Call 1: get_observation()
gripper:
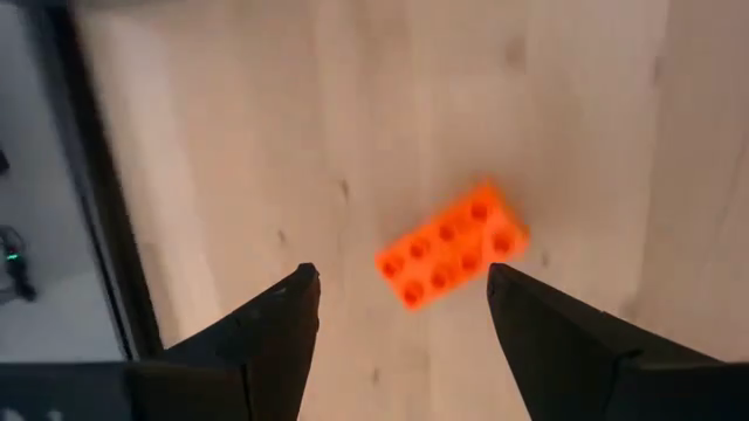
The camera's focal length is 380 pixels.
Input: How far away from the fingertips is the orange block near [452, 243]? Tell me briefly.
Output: Looks like 55mm.
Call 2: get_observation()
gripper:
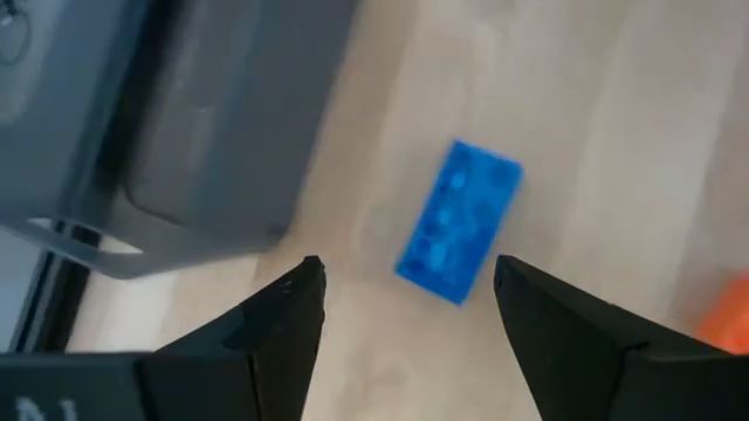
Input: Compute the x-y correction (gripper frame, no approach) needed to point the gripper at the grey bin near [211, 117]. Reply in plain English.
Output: 107mm left and 34mm up to line up with the grey bin near [211, 117].
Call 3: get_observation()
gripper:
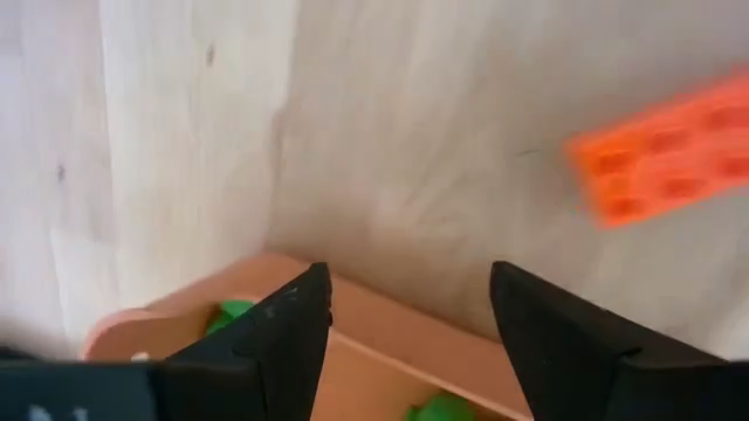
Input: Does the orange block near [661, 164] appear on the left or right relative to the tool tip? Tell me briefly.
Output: Right, I think.
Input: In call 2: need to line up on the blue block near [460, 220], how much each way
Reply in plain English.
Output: 23mm right and 0mm up to line up with the blue block near [460, 220].
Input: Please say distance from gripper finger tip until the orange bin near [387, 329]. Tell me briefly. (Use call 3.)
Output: Around 51mm to the orange bin near [387, 329].
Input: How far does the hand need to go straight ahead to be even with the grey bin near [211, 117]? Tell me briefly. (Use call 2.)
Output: Something like 129mm.
